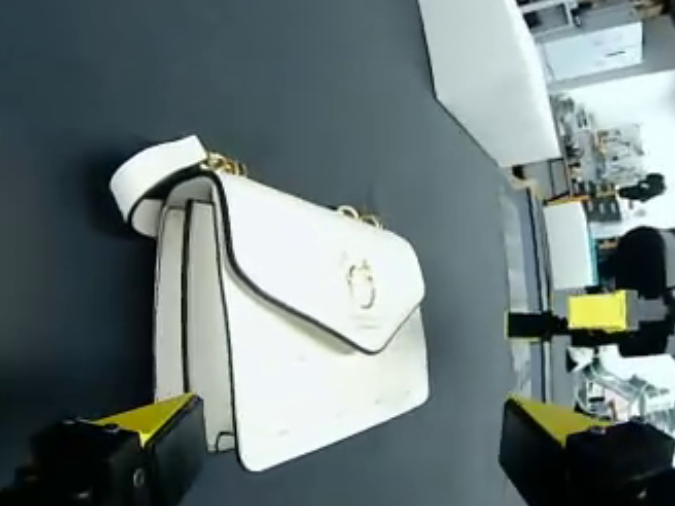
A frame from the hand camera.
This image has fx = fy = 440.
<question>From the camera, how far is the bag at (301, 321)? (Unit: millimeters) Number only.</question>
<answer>208</answer>
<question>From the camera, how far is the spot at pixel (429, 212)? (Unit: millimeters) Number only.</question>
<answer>516</answer>
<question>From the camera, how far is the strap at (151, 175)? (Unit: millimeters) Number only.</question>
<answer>173</answer>
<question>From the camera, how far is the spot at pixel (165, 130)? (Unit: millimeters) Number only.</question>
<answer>224</answer>
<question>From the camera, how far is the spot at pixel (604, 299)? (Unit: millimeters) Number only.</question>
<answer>251</answer>
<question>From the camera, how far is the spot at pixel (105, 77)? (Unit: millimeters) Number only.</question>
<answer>192</answer>
